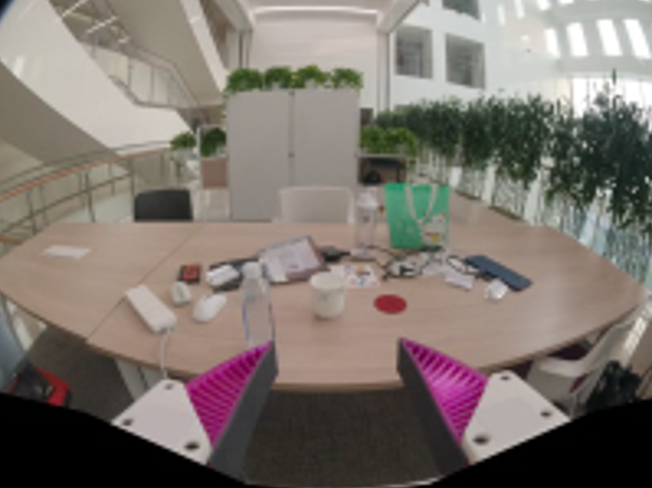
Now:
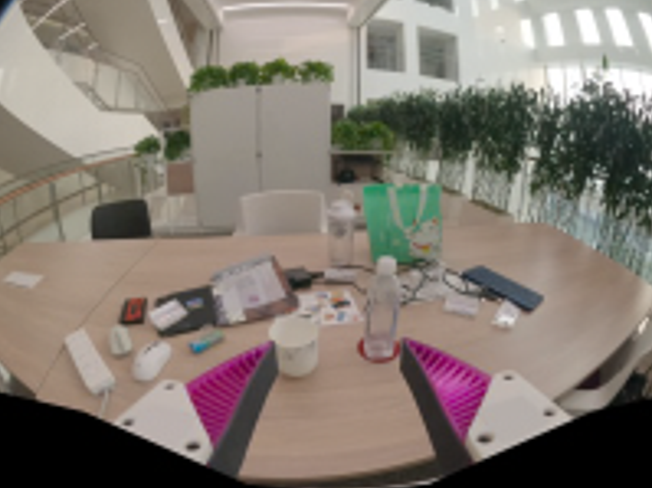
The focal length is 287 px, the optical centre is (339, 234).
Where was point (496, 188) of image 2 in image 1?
[513, 195]
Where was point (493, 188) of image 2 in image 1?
[510, 195]
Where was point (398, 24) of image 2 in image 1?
[426, 31]
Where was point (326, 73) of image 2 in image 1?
[355, 80]
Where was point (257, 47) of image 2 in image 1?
[288, 50]
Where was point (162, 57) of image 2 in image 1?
[194, 56]
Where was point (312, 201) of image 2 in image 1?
[342, 197]
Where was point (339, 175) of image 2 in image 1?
[365, 177]
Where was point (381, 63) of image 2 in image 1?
[410, 69]
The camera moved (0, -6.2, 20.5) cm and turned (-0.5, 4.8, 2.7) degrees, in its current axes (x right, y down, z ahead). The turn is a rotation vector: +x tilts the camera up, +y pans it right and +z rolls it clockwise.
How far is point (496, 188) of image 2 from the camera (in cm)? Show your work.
Same point in image 1: (513, 195)
Lens distortion: too large to triangulate
Depth by eye ≈ 310.0 cm
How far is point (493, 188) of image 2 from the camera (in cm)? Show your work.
Same point in image 1: (510, 195)
Lens distortion: too large to triangulate
Depth by eye ≈ 315.3 cm
